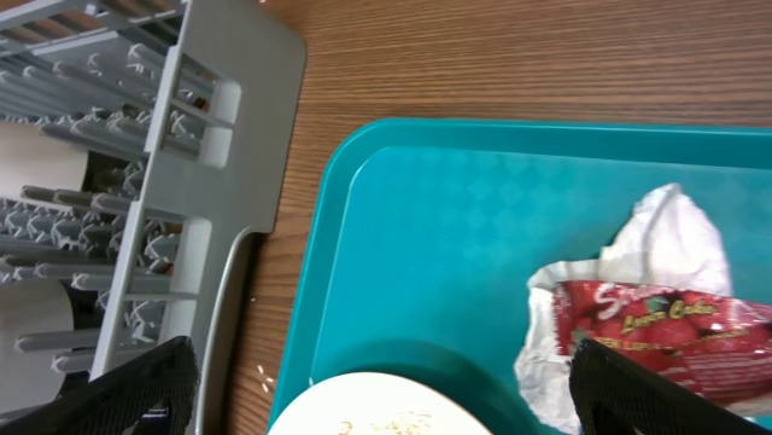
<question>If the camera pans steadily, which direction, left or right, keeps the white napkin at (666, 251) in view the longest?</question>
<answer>right</answer>
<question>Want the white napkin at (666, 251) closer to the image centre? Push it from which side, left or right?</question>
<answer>right</answer>
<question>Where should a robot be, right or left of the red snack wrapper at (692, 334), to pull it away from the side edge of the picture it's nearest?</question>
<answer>left</answer>
